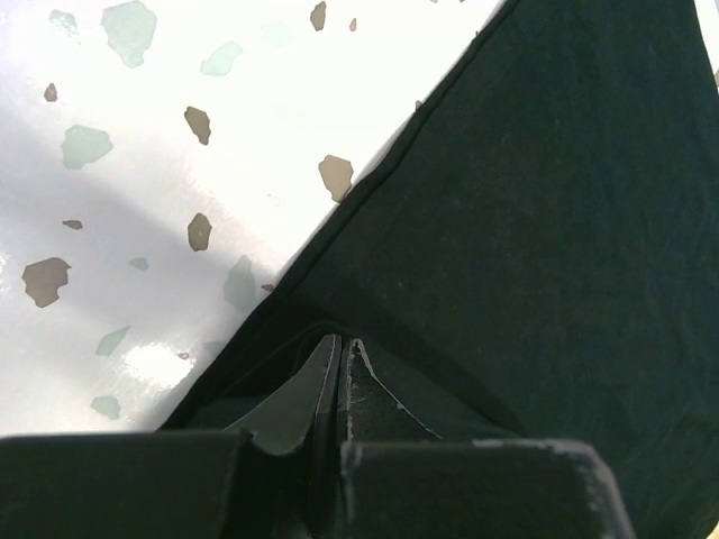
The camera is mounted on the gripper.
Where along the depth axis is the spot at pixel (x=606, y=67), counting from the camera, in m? 0.236
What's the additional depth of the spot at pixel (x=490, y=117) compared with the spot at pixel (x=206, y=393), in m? 0.030
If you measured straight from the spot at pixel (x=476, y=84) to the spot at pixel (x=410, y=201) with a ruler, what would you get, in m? 0.062
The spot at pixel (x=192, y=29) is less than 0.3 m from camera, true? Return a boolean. true
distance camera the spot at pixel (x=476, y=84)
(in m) 0.200
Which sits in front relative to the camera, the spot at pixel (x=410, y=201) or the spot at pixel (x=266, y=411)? spot at pixel (x=266, y=411)
